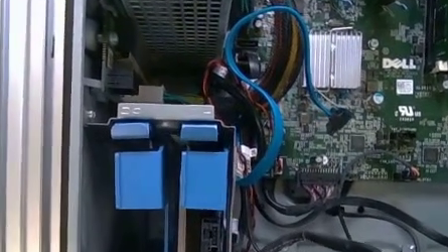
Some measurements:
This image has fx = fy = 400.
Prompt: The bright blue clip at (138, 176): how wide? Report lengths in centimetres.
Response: Approximately 2.1 cm.

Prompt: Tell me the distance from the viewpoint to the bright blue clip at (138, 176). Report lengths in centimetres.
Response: The bright blue clip at (138, 176) sits about 18.1 cm away.

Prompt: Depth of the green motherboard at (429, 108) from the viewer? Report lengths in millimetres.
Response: Roughly 307 mm.

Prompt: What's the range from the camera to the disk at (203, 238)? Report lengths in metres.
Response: Maybe 0.186 m.

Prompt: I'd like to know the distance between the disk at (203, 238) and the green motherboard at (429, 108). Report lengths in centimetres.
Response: Straight line: 23.3 cm.

